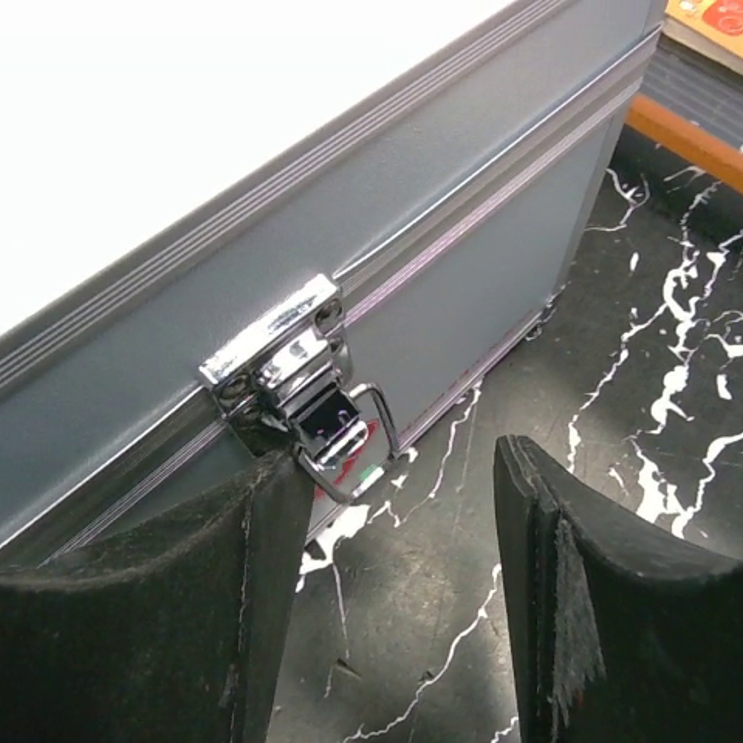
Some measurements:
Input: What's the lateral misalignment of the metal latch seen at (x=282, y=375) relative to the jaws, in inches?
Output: left by 0.7 inches
